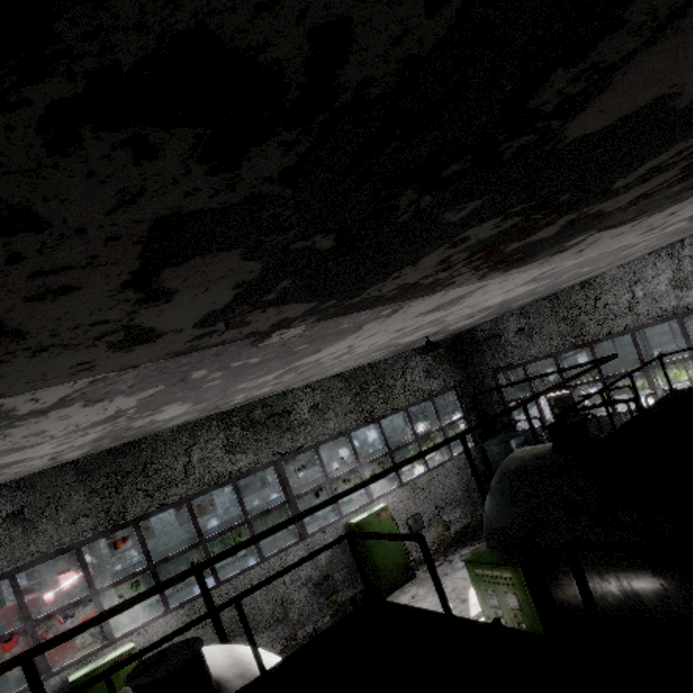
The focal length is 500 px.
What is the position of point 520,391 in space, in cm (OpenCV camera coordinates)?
(1897, 509, 5385)

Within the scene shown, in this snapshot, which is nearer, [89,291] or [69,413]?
[89,291]

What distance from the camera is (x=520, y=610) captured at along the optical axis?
7.99 m

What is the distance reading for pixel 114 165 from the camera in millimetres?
1572

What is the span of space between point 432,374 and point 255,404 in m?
7.11

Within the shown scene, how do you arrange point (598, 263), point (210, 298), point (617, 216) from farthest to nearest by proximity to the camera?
point (598, 263), point (617, 216), point (210, 298)

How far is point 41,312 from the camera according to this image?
2.44 metres

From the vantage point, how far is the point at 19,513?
10817 mm

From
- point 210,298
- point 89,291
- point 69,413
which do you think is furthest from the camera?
point 69,413

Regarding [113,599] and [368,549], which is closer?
[368,549]

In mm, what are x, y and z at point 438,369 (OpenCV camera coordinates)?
(3480, 941, 18731)

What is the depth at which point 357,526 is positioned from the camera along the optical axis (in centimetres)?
1451

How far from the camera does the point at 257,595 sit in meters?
12.9

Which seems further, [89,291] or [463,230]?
[463,230]

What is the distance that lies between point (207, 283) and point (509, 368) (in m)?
16.7

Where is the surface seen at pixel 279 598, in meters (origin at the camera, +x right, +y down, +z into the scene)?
(-1.85, 6.94, 13.14)

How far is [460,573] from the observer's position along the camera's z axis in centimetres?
1409

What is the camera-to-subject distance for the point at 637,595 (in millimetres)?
6894

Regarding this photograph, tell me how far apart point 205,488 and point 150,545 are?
24.0 metres

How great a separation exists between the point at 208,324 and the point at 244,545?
15.1ft

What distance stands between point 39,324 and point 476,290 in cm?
634

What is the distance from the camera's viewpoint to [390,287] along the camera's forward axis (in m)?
5.00

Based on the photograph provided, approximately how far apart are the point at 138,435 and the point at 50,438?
4.95 m
